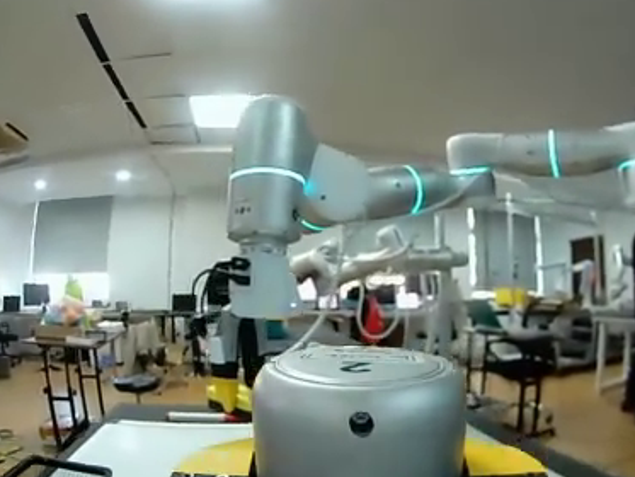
Range to the surface at column 295, row 21, in centimeters? Reply in plain English.
Answer: Looks like 202 cm.
Guess how far the surface at column 399, row 96 is from the lens. Answer in centimeters. Reply in plain English.
Answer: It's 293 cm away.
From the camera, how far is the surface at column 608, row 389, in centimeters? Reply in plain English.
Answer: About 241 cm from the camera.
